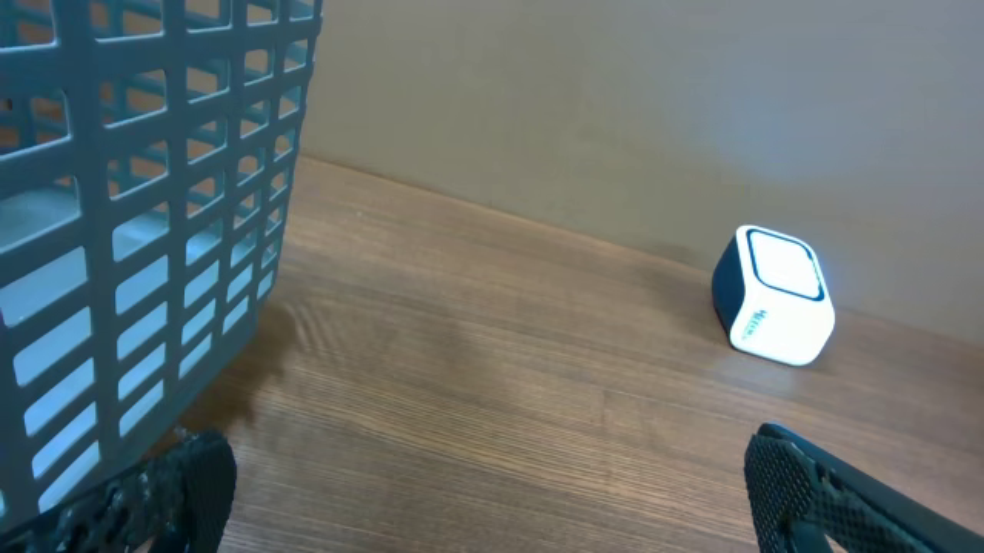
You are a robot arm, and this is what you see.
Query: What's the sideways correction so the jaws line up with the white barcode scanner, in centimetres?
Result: right: 25.6 cm
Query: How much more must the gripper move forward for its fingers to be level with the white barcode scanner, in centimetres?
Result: 32.7 cm
